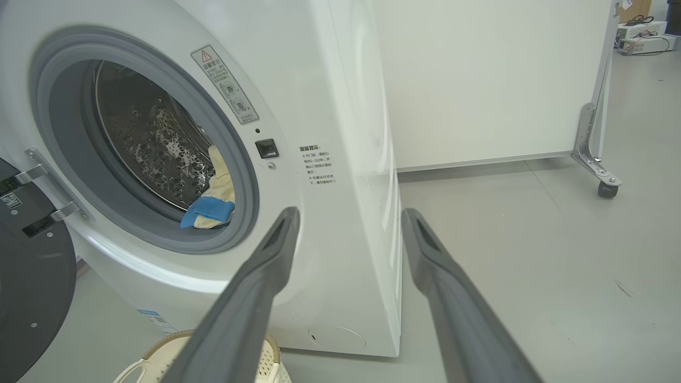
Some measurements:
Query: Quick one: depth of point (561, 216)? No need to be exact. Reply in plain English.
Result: Depth: 0.67 meters.
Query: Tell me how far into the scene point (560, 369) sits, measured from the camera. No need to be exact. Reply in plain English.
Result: Depth: 0.41 meters.
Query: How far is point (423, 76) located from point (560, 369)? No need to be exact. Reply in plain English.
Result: About 0.69 meters, straight-line.
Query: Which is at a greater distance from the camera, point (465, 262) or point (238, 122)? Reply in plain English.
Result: I think point (465, 262).
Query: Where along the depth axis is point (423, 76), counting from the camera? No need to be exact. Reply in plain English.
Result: Estimated at 0.72 meters.
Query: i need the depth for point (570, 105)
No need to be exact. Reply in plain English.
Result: The camera is 0.70 meters from point (570, 105).
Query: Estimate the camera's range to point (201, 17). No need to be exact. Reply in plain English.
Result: Looks like 0.20 meters.
